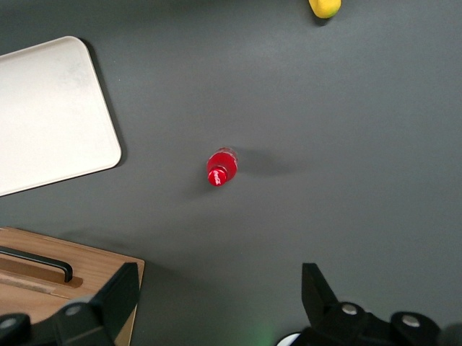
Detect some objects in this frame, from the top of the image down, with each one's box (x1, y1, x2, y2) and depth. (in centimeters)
white tray: [0, 37, 121, 196]; 57.8 cm
red bottle: [206, 148, 237, 187]; 42.1 cm
wooden box: [0, 228, 144, 346]; 48.2 cm

